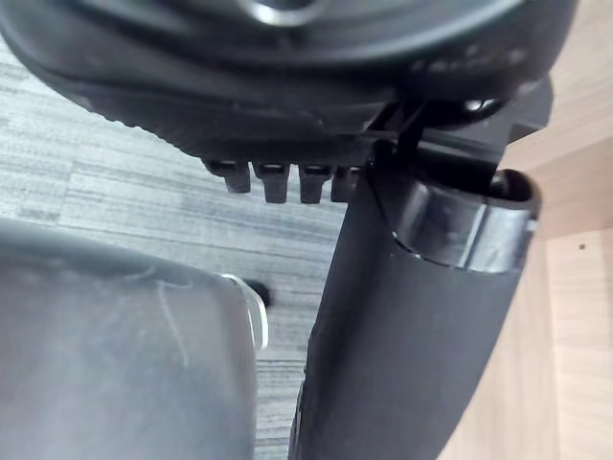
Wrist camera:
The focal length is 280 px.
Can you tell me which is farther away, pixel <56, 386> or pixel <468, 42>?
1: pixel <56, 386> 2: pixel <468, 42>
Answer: 1: pixel <56, 386>
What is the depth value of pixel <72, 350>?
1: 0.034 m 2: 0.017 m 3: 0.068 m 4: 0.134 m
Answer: 3: 0.068 m
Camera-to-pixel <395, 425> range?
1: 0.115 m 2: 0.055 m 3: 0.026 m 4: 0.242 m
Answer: 2: 0.055 m
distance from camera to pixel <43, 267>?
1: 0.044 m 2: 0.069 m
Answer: 2: 0.069 m
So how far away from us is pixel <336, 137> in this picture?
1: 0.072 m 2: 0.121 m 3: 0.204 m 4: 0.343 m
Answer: 1: 0.072 m
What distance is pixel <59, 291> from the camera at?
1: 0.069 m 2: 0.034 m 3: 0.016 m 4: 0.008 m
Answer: 1: 0.069 m
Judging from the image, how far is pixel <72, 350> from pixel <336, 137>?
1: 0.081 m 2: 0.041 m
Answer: 1: 0.081 m
